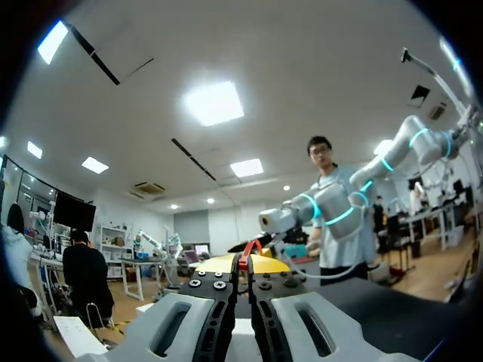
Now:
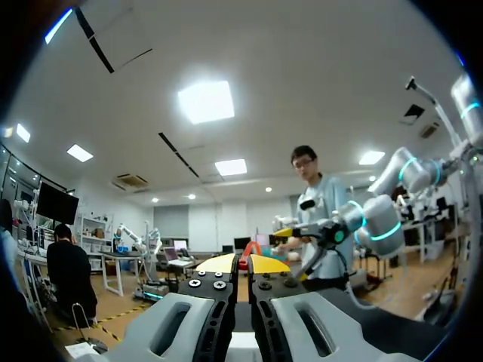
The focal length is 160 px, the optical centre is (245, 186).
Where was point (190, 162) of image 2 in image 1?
[206, 166]
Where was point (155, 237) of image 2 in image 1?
[176, 242]
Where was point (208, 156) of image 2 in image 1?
[223, 158]
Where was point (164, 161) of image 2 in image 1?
[179, 167]
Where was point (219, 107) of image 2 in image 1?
[227, 107]
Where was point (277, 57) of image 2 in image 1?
[277, 53]
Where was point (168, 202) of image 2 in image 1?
[187, 208]
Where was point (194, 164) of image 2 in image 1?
[209, 167]
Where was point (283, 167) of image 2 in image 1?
[298, 163]
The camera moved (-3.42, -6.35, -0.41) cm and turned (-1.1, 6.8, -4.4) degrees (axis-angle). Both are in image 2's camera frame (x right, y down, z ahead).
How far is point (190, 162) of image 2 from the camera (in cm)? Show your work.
In image 1: (206, 166)
Lens distortion: small
Corrected for the turn = (206, 166) rotated by (1.1, -6.8, 4.4) degrees = (187, 158)
Shift in y = 158 - 162 = -4 px, too small to triangulate
Depth: about 305.6 cm
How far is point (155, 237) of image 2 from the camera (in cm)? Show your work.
In image 1: (176, 242)
Lens distortion: too large to triangulate
Depth: about 306.3 cm
